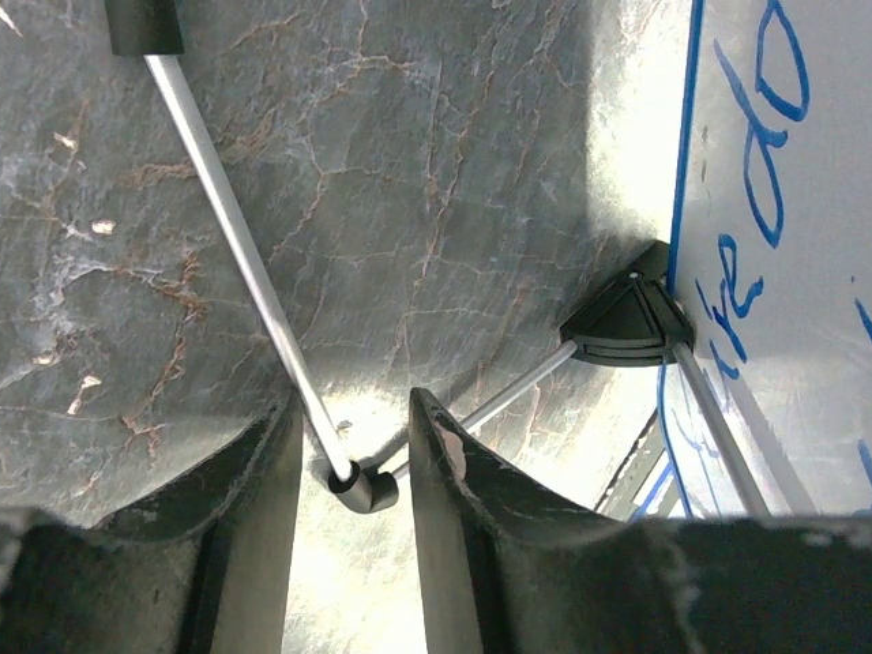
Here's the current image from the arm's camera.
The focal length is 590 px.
Q: From the tips of the fingers, how far is it to the grey metal rod located at 164,64?
A. 7.4 in
B. 1.6 in
C. 3.4 in
D. 16.0 in
A: C.
Q: Estimate the distance between the fingertips and the whiteboard located at 797,275.
A. 8.7 in
B. 4.3 in
C. 1.1 in
D. 2.1 in
A: B.
